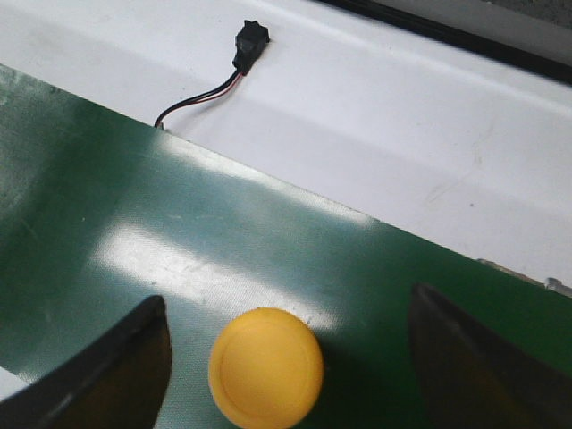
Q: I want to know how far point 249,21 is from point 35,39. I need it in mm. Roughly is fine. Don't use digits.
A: one hundred eighty millimetres
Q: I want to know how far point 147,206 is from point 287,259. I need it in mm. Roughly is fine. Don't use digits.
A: eighty-two millimetres
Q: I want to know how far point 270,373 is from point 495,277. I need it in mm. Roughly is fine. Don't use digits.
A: one hundred thirty-six millimetres
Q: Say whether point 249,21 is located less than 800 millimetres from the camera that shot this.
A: yes
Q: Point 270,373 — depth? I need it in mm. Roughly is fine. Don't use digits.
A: one hundred thirty-five millimetres
